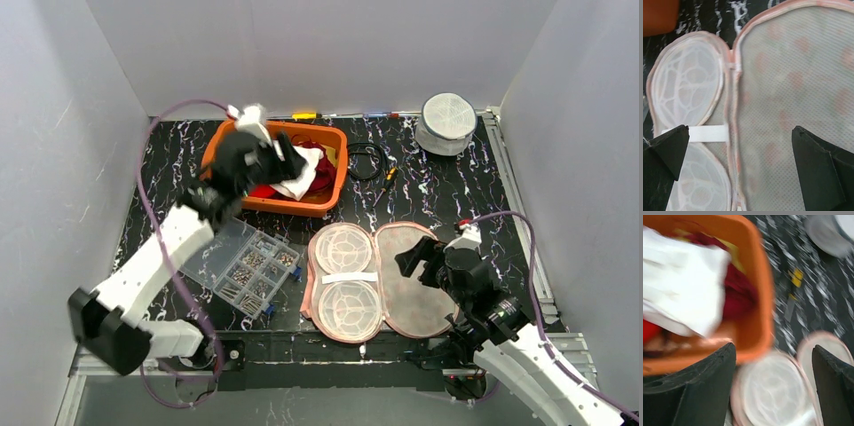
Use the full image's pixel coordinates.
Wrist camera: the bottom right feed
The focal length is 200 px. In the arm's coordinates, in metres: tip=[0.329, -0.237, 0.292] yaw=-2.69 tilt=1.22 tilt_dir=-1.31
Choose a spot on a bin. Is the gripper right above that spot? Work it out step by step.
Bin: at (762, 304)
Where the gripper would land: (707, 370)
Gap right in the image ≈ 0.066 m
Gap up in the image ≈ 0.114 m
Image right, in the arm's axes = (cos(yaw), sin(yaw)) = (cos(-2.69), sin(-2.69)) = (-0.900, -0.436)
Image up, in the arm's axes = (-sin(yaw), cos(yaw)) = (0.436, -0.900)
Move = gap right × image right + gap up × image up = 0.066 × (-0.900, -0.436) + 0.114 × (0.436, -0.900) = (-0.010, -0.131) m
Target = tip + move = (0.329, -0.237) + (-0.010, -0.131) = (0.319, -0.368) m
Distance to move = √((-0.010)² + (-0.131)²) = 0.131 m
Lined up (within 0.02 m)? 0.131 ≥ 0.02, so no
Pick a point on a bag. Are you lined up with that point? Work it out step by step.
Bag: at (774, 388)
Where the gripper would land: (707, 370)
Gap right in the image ≈ 0.142 m
Gap up in the image ≈ -0.035 m
Image right, in the arm's axes = (cos(yaw), sin(yaw)) = (cos(-2.69), sin(-2.69)) = (-0.900, -0.436)
Image up, in the arm's axes = (-sin(yaw), cos(yaw)) = (0.436, -0.900)
Move = gap right × image right + gap up × image up = 0.142 × (-0.900, -0.436) + (-0.035) × (0.436, -0.900) = (-0.143, -0.030) m
Target = tip + move = (0.329, -0.237) + (-0.143, -0.030) = (0.186, -0.267) m
Distance to move = √((-0.143)² + (-0.030)²) = 0.146 m
Lined up (within 0.02 m)? 0.146 ≥ 0.02, so no
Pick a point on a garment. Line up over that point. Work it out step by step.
Garment: at (664, 285)
Where the gripper would land: (707, 370)
Gap right in the image ≈ -0.093 m
Gap up in the image ≈ 0.116 m
Image right, in the arm's axes = (cos(yaw), sin(yaw)) = (cos(-2.69), sin(-2.69)) = (-0.900, -0.436)
Image up, in the arm's axes = (-sin(yaw), cos(yaw)) = (0.436, -0.900)
Move = gap right × image right + gap up × image up = -0.093 × (-0.900, -0.436) + 0.116 × (0.436, -0.900) = (0.134, -0.064) m
Target = tip + move = (0.329, -0.237) + (0.134, -0.064) = (0.463, -0.301) m
Distance to move = √(0.134² + (-0.064)²) = 0.148 m
Lined up to begin with (within 0.02 m)? 0.148 ≥ 0.02, so no
